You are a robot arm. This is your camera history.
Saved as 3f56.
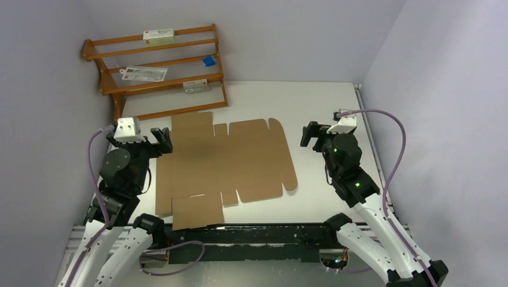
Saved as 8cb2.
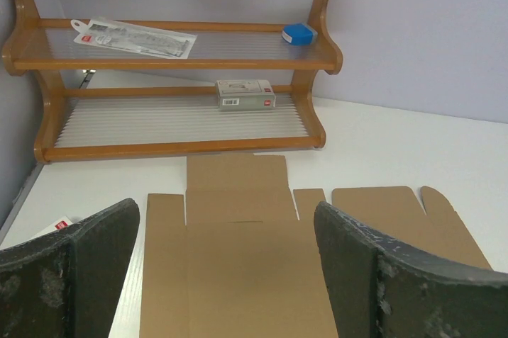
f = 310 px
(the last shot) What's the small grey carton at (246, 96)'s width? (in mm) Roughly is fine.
Approx. 61 mm.

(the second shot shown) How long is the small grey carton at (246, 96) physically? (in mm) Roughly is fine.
Approx. 112 mm.

